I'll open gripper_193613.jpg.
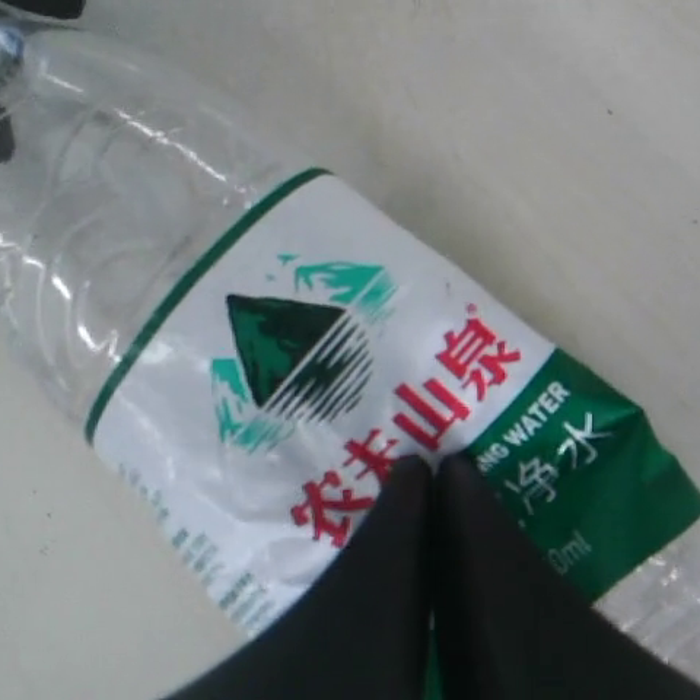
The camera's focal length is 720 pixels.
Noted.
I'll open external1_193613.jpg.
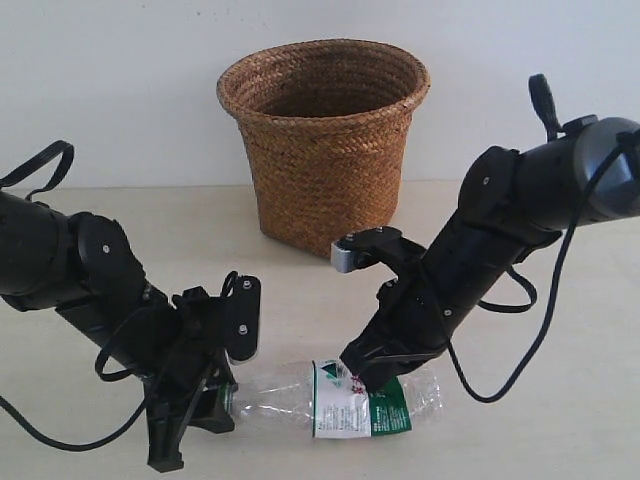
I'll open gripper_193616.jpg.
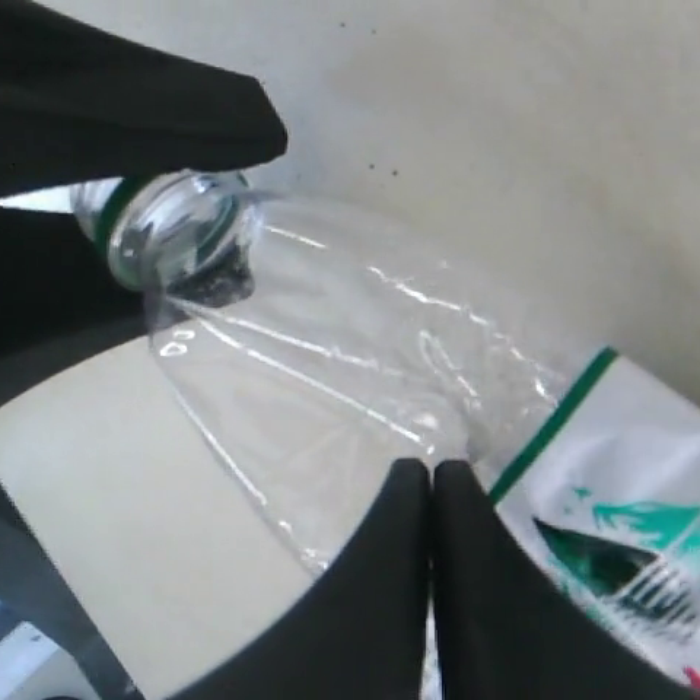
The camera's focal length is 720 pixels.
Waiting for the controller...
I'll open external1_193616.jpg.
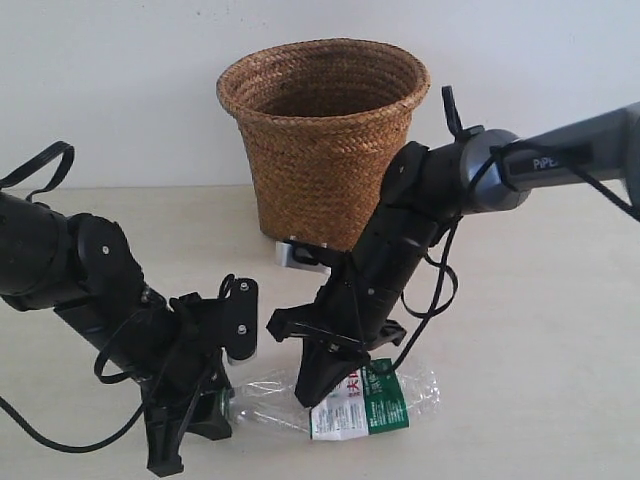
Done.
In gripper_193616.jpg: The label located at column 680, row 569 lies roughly 1.5in from the fingertips.
